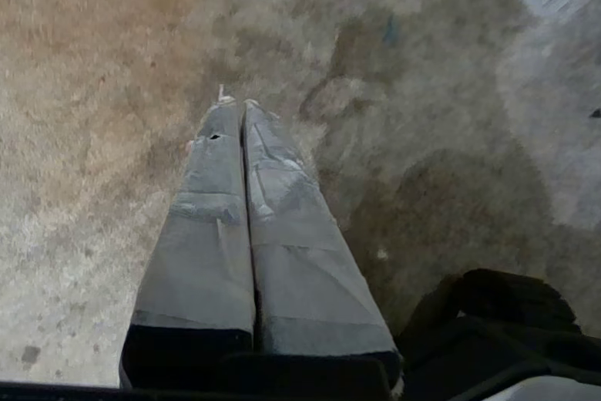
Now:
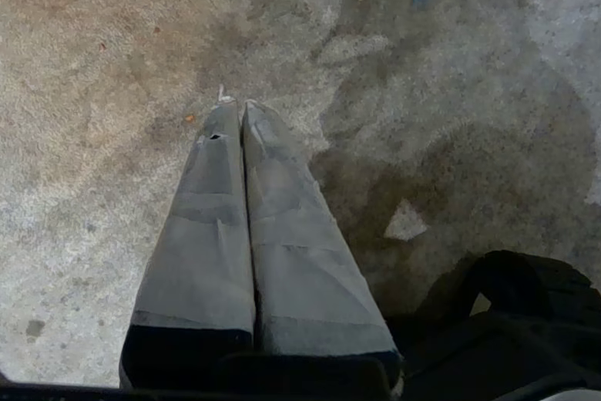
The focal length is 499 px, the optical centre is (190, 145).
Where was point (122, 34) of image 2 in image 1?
[120, 68]
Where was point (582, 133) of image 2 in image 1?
[545, 158]
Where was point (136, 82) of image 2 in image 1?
[133, 112]
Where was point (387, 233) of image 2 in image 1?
[370, 255]
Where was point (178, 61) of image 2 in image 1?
[172, 93]
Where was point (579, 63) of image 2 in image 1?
[537, 94]
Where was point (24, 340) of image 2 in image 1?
[19, 367]
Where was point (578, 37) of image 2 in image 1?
[534, 71]
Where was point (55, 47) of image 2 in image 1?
[58, 80]
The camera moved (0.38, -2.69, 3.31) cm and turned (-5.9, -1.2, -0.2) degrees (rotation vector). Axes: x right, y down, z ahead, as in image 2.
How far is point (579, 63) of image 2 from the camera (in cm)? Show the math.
In image 1: (537, 94)
Lens distortion: too large to triangulate
Depth ≈ 48.4 cm
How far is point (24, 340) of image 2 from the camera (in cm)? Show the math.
In image 1: (19, 367)
Lens distortion: small
Without the rotation = (19, 367) rotated by (5.9, 1.2, 0.2) degrees = (36, 306)
Parallax in y = 306 − 340 = -34 px
Pixels from centre = 306 − 145 = 161 px
Depth = (focal length × move down − pixels from centre × move ahead) ÷ parallax = (499 × (-2.69) − 161 × 3.31) ÷ (-34) = (-1342.31 − 532.91) ÷ (-34) = -1875.22 ÷ (-34) = 55.2 cm
